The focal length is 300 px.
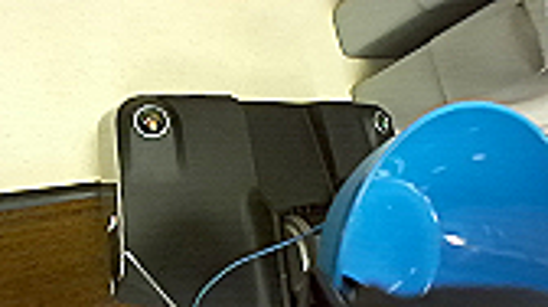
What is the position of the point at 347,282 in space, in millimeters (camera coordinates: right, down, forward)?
(33, 58, 133)

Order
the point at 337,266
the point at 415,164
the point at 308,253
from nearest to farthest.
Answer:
the point at 337,266 < the point at 415,164 < the point at 308,253

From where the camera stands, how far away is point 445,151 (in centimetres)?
18.5

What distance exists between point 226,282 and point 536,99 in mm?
845

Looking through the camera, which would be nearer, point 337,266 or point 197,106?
point 337,266

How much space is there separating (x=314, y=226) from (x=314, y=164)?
19.2 cm

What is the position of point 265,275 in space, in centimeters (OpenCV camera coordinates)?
(-1.3, 19.3, 46.6)

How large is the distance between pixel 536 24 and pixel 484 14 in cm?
12.3

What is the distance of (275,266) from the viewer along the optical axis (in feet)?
1.511

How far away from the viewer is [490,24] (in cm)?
75.1

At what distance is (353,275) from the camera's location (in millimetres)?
167

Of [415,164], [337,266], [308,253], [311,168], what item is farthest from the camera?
[311,168]

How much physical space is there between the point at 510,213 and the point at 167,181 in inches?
16.61

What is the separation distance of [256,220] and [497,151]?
369 millimetres

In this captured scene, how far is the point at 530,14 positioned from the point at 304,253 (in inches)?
30.33

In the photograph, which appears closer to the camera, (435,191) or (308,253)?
(435,191)

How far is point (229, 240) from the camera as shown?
1.547 ft

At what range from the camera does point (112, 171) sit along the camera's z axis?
0.455m

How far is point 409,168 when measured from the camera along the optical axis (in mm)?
194

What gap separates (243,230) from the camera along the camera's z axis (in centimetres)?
48.4

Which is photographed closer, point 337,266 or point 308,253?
point 337,266

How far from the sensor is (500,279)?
17.8 centimetres

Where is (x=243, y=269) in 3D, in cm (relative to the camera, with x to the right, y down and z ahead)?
(-4.8, 18.2, 46.4)
